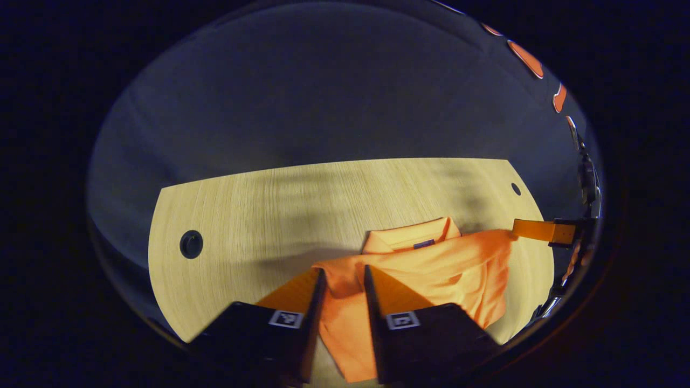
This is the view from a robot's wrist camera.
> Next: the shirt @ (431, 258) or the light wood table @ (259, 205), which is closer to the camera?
shirt
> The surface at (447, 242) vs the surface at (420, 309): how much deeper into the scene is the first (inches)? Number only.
6.8
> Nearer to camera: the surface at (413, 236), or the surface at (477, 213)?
surface at (413, 236)
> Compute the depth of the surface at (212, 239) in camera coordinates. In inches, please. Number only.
8.4
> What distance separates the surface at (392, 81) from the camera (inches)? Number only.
6.7
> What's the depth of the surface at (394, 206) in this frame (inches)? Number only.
11.7
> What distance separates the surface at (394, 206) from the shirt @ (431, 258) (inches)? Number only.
4.9
